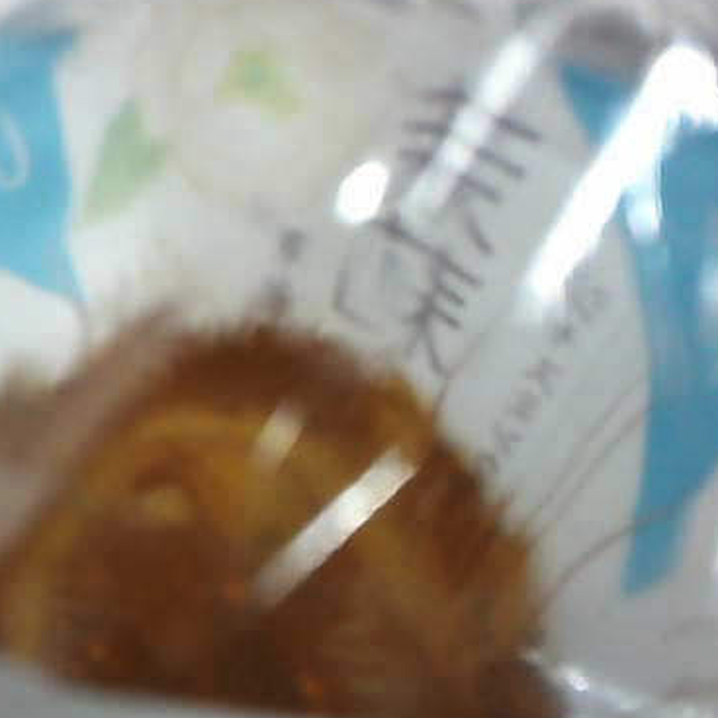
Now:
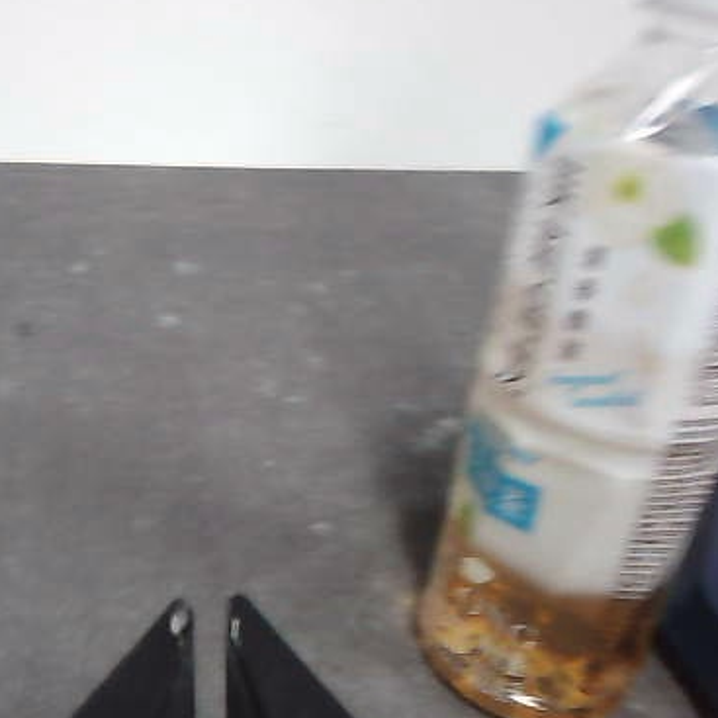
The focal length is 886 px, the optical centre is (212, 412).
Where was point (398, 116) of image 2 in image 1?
out of view
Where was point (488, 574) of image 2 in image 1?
out of view
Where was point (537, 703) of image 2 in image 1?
out of view
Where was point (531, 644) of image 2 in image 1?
out of view
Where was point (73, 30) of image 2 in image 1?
out of view
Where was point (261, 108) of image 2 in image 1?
out of view
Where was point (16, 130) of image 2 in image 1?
out of view
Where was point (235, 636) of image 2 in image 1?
on the gripper
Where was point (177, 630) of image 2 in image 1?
on the gripper
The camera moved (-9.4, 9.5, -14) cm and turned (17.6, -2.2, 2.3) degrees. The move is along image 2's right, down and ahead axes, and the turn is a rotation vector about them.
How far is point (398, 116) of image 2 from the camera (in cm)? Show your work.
Same point in image 1: out of view, so can't triangulate
Depth by eye ≈ 71.2 cm
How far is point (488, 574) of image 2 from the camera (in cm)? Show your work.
Same point in image 1: out of view, so can't triangulate
Depth by eye ≈ 25.5 cm
